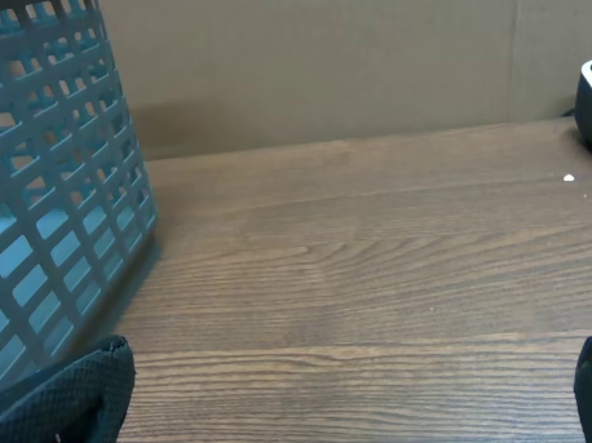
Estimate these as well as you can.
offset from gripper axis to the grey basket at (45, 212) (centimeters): left 19.3 and down 4.5
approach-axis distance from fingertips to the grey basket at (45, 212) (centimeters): 16.7
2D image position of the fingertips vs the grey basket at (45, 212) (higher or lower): lower
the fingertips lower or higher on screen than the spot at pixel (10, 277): lower
